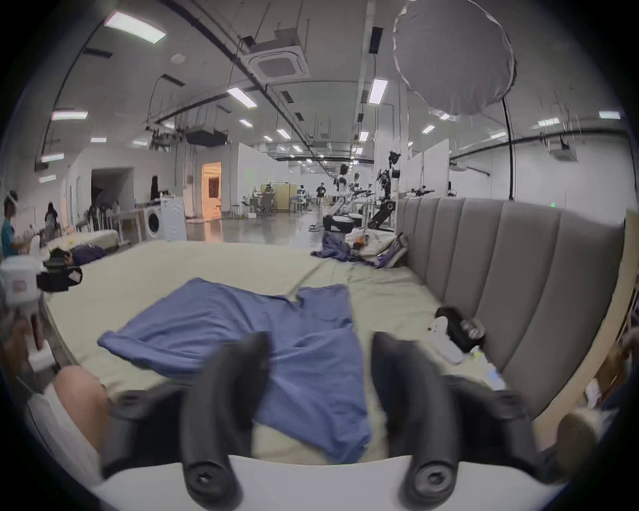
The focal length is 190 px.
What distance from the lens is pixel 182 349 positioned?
0.309 meters

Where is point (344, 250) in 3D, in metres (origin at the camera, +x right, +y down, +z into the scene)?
(0.135, -0.030, 1.011)

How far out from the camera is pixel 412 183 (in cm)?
336.7

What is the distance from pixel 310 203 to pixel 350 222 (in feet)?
11.629

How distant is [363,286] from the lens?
26.20 inches

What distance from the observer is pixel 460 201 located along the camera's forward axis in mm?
460

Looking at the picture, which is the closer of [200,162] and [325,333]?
[325,333]

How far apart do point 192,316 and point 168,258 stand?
675mm

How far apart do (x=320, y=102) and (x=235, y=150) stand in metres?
3.761

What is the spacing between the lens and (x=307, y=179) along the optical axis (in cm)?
739.5

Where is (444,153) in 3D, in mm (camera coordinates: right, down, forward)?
(1729, -1426, 2006)

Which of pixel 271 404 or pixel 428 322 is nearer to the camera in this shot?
pixel 271 404

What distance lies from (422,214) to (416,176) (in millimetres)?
3104

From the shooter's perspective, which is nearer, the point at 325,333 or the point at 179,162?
the point at 325,333

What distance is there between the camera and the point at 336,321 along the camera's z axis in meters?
0.448

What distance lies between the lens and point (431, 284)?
24.66 inches

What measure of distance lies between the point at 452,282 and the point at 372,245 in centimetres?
50.2

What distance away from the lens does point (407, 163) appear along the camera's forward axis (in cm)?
356.1

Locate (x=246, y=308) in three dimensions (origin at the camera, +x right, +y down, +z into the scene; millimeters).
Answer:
(-208, 149, 498)

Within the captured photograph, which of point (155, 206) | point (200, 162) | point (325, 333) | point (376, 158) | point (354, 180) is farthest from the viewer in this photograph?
point (200, 162)

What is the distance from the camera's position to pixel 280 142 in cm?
703.4

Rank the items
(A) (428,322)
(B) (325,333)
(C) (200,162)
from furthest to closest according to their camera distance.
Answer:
(C) (200,162), (A) (428,322), (B) (325,333)

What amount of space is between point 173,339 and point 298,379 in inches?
12.19
